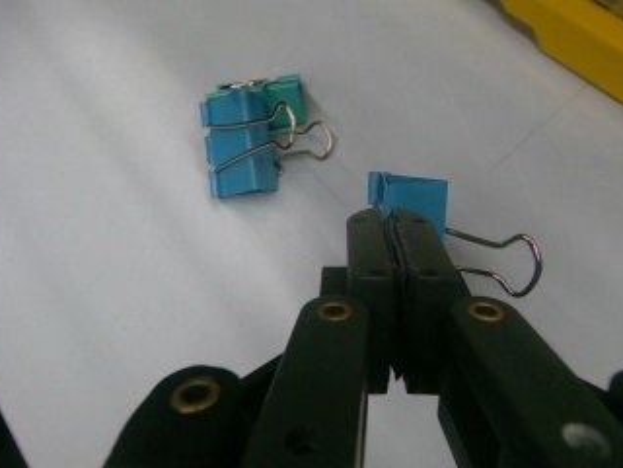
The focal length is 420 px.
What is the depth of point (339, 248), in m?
0.179
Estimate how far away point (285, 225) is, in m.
0.184
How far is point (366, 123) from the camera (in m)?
0.203
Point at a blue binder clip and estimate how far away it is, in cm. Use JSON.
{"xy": [254, 108], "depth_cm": 17.6}
